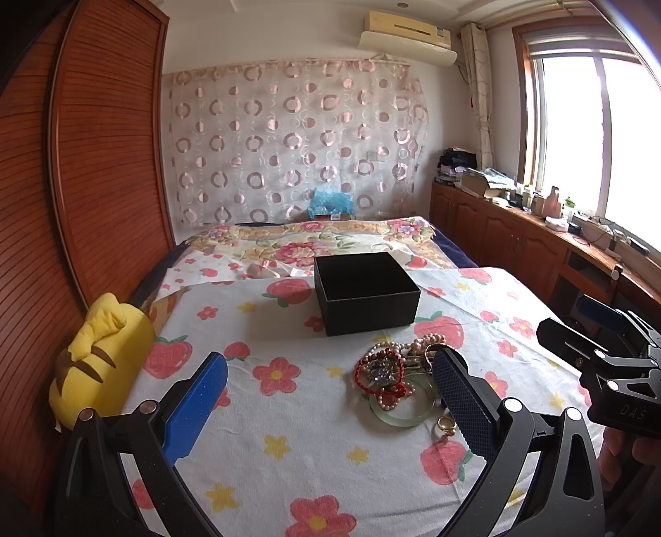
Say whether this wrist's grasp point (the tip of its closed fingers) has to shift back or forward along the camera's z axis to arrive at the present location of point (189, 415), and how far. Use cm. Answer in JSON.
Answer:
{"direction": "back", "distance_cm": 6.1}

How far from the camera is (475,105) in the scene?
1.547 meters

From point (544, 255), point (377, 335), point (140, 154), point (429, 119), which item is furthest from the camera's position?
point (429, 119)

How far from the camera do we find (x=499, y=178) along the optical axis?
1.449 metres

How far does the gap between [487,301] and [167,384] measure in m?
0.504

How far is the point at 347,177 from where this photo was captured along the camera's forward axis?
2.073 metres

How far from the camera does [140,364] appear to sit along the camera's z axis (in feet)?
1.509

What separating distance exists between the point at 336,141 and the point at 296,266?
1389mm

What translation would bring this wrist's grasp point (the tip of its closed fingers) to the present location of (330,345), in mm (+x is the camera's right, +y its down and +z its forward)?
(1, 46, 183)

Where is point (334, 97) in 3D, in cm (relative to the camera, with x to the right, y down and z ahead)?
(3.6, -150.3, 168.4)

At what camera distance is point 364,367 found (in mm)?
274

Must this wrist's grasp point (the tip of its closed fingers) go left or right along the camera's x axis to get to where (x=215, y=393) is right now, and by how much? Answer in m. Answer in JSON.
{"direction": "left", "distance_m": 0.049}

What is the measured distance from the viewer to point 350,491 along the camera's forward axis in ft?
0.513

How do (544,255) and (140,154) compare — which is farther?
(544,255)

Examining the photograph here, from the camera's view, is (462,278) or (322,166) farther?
(322,166)

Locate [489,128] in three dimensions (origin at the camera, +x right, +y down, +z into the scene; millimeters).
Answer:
(1378, -1324, 1582)

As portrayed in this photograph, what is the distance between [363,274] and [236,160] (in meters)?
1.906

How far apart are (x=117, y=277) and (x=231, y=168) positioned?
58.25 inches

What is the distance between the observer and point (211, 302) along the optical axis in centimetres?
38.8

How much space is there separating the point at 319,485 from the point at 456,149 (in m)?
2.411

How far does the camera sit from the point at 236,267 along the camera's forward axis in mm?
1059

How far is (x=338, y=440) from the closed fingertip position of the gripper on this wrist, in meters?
0.133

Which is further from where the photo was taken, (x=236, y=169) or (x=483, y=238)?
(x=236, y=169)

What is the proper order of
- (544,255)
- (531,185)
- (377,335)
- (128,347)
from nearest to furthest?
1. (377,335)
2. (128,347)
3. (544,255)
4. (531,185)

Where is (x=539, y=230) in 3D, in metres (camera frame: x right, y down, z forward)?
(1.178, -0.285, 1.054)

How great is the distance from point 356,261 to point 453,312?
178mm

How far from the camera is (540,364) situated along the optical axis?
25.2 centimetres
